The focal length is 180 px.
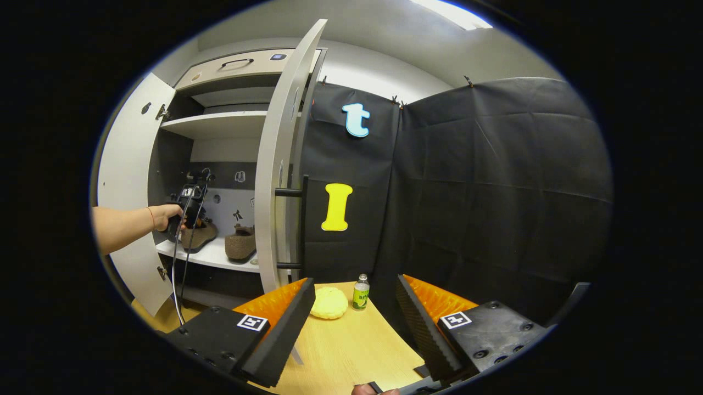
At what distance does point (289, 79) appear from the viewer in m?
0.129

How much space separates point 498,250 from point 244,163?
1.087 m

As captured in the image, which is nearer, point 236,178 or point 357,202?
point 236,178

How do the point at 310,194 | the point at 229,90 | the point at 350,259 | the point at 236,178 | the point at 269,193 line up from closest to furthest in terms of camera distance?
the point at 269,193
the point at 229,90
the point at 236,178
the point at 310,194
the point at 350,259

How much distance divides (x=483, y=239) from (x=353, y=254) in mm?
854

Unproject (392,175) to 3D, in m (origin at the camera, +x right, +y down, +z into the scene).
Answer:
(0.278, -0.204, 1.193)

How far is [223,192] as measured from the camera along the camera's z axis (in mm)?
579

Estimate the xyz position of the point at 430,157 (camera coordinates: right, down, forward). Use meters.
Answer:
(0.432, -0.280, 0.884)

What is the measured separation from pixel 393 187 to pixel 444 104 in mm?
706

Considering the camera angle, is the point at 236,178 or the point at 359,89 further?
the point at 359,89

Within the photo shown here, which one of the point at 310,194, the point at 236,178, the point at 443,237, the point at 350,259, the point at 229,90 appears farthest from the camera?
the point at 350,259

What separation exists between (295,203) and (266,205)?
25.5cm

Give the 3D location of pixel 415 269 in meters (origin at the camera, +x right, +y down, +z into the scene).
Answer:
(0.365, 0.447, 0.918)

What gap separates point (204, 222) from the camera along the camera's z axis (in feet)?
1.580

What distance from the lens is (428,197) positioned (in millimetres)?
890

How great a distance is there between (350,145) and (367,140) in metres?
0.132

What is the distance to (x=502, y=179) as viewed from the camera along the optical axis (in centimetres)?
50.6

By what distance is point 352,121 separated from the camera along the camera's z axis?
3.414ft

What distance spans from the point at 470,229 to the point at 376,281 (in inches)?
35.51

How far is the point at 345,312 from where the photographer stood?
0.648 meters

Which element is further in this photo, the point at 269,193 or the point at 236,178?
the point at 236,178

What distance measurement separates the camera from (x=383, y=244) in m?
1.224

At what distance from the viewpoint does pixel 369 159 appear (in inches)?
44.78
